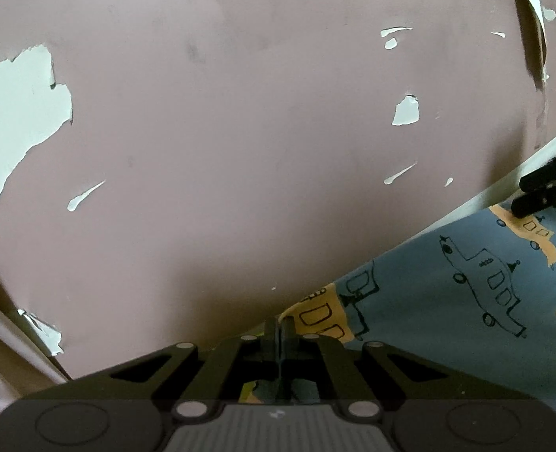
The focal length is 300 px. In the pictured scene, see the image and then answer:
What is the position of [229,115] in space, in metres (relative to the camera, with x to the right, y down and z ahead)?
(-0.028, -0.065, 0.162)

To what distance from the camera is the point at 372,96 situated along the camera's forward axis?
0.19m

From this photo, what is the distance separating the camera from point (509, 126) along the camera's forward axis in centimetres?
25.3

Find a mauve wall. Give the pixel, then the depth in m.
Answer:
(235, 137), 0.171 m

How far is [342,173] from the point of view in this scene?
0.21m

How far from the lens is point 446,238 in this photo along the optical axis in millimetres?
213

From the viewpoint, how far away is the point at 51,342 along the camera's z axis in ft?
0.58

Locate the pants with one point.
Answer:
[472,279]

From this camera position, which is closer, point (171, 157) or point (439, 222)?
point (171, 157)

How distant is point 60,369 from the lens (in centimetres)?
18.4

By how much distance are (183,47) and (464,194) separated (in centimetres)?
30.5

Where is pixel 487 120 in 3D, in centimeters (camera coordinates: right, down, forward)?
(22.0, -11.7, 23.6)

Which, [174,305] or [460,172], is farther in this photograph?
[460,172]

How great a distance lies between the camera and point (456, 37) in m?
0.17

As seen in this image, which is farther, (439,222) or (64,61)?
(439,222)

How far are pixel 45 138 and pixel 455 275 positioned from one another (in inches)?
11.23

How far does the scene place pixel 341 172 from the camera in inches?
8.32

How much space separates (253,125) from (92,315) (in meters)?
0.19

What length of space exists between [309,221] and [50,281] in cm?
20.6
